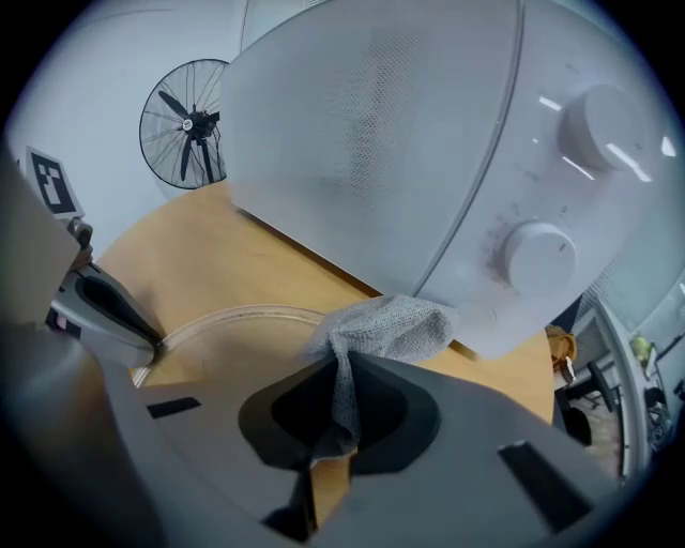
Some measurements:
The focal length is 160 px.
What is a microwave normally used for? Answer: It is normally used for heating or cooking food quickly.
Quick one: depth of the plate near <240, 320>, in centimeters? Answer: The camera sees the plate near <240, 320> at a depth of 12.5cm.
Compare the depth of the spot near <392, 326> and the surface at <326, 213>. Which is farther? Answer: Between the surface at <326, 213> and the spot near <392, 326>, the one that lies farther from the camera is the surface at <326, 213>.
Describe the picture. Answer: A gripper holds a grey cloth against the front of a white microwave on a wooden table, with a clear round dish nearby and a black fan in the background.
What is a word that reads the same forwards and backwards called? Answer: It is called a palindrome.
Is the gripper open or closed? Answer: The gripper is closed on a piece of grey cloth.
